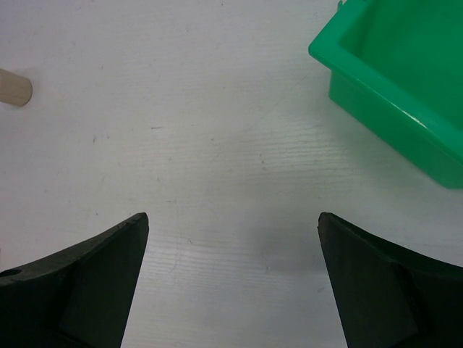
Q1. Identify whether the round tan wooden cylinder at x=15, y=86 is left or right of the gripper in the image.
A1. left

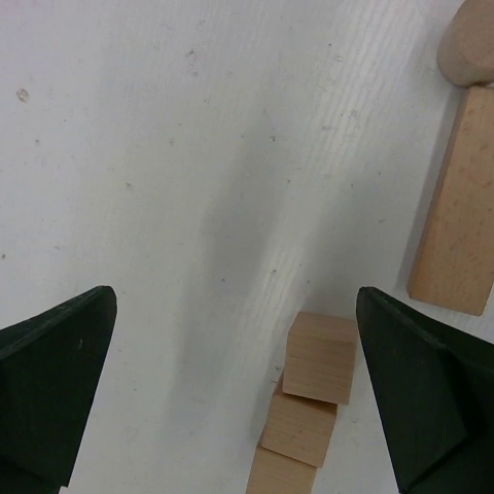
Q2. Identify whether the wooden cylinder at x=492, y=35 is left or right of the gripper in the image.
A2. right

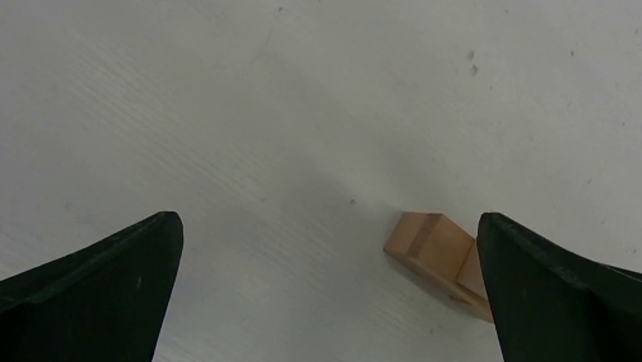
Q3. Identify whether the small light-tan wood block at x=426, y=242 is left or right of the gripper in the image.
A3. right

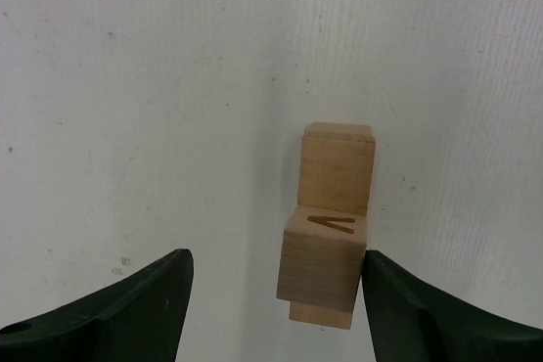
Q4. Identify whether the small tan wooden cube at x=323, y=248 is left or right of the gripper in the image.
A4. right

